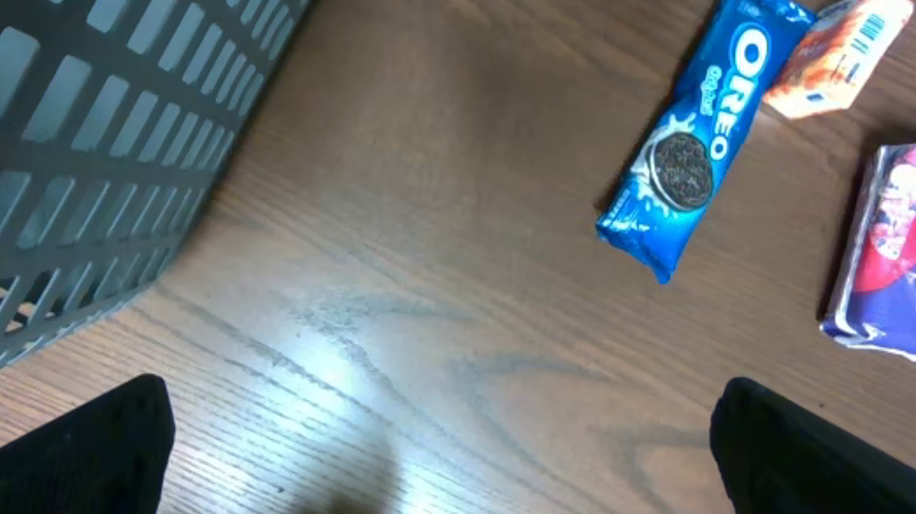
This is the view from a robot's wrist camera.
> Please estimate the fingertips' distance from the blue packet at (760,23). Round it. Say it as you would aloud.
Thirty-six centimetres.
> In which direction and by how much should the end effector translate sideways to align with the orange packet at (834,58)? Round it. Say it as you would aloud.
Right: twenty-three centimetres.
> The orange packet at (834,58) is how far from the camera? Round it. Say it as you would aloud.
Thirty-two centimetres.
